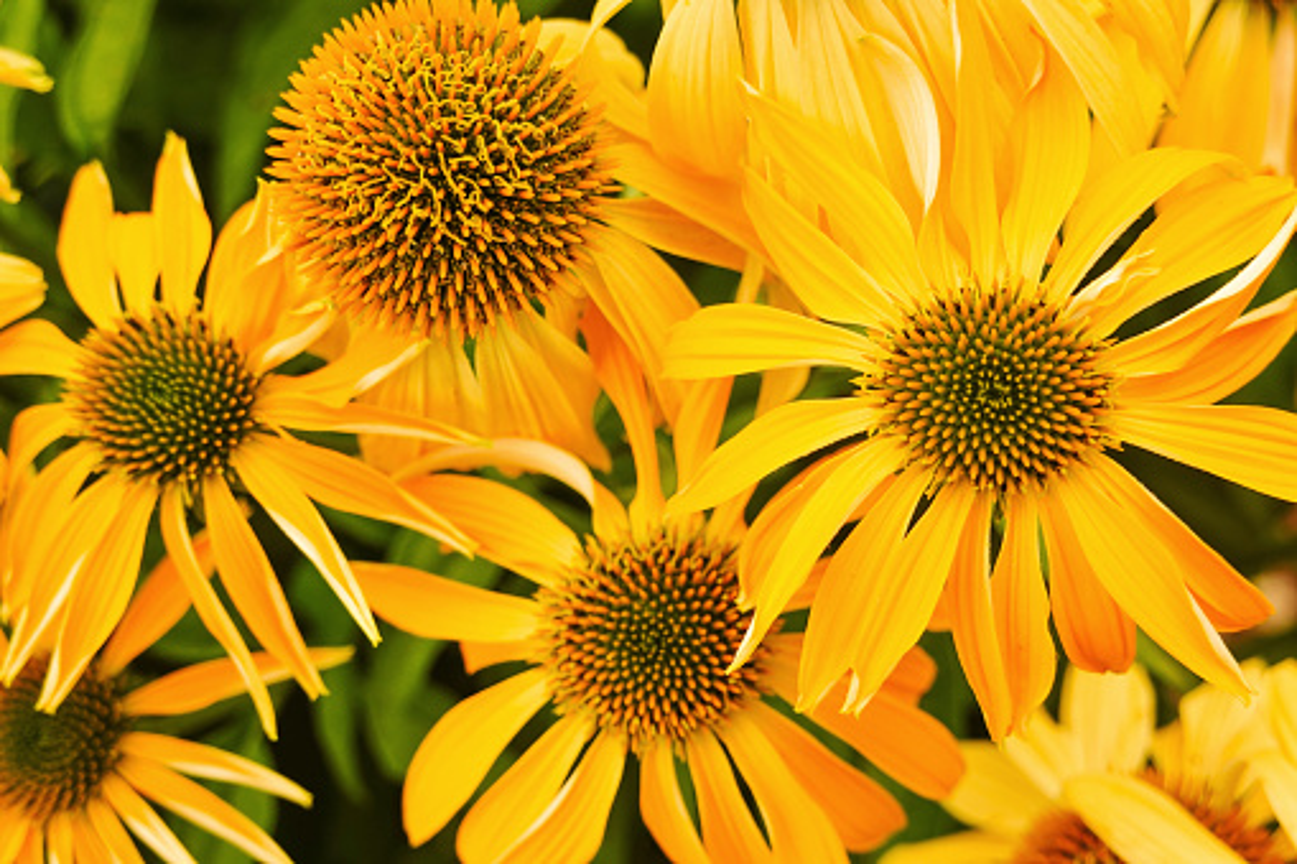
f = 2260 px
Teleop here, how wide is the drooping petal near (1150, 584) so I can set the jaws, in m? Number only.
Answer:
0.009
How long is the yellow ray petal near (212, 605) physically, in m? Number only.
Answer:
0.036
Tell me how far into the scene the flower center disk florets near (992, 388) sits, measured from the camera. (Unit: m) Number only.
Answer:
0.295
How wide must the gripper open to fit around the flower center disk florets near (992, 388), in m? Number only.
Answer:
0.032
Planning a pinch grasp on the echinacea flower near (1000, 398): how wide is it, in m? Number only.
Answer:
0.083
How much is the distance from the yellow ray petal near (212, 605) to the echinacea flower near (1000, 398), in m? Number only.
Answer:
0.108
